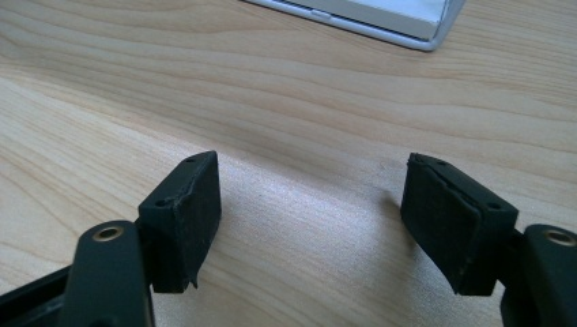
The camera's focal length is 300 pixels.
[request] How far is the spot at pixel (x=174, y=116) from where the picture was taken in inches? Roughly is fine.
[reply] 5 in
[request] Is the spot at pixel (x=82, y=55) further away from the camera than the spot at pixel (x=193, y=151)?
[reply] yes
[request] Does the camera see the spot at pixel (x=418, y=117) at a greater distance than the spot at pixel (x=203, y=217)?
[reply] yes
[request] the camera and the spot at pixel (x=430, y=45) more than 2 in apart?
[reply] yes
